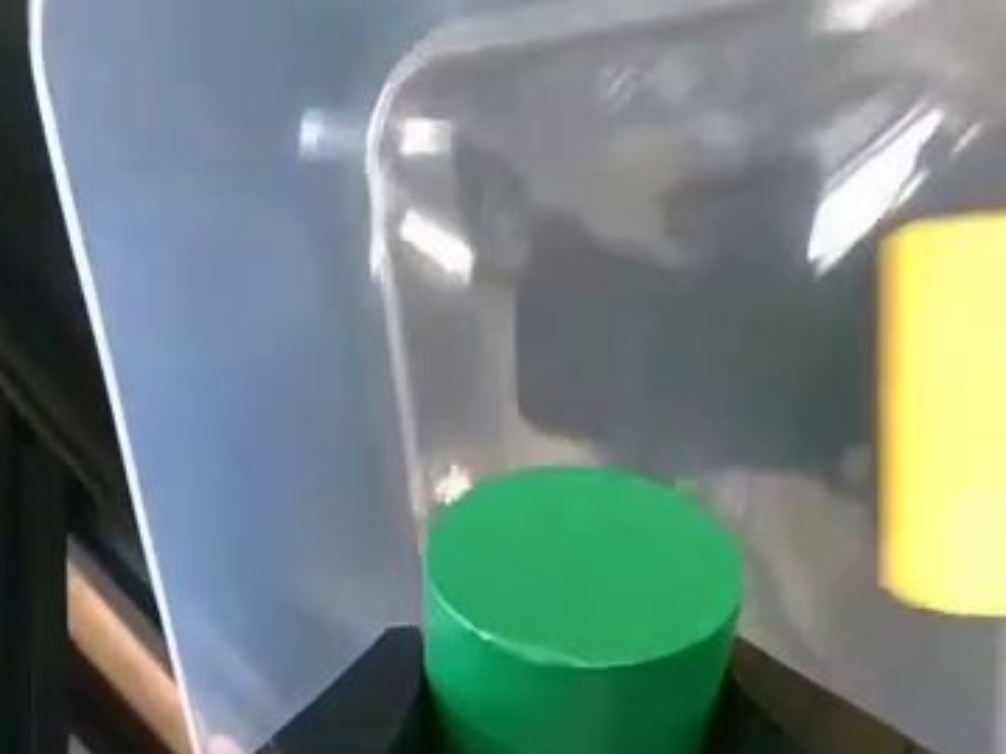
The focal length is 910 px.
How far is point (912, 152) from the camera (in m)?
0.16
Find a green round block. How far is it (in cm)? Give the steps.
Location: (578, 601)
Endpoints: (438, 735), (701, 735)
Size in pixels = 701 - 438 = 263 px
Actual size ≈ 2.4 cm
Distance from the camera = focal length * actual size / size in pixels = 910 * 2.4 / 263 = 8.3 cm
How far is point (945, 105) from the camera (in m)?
0.15
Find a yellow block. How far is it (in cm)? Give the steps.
Location: (1001, 410)
Endpoints: (1003, 214), (1003, 618)
Size in pixels = 618 - 214 = 404 px
Actual size ≈ 6.1 cm
Distance from the camera = focal length * actual size / size in pixels = 910 * 6.1 / 404 = 13.7 cm
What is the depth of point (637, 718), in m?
0.08
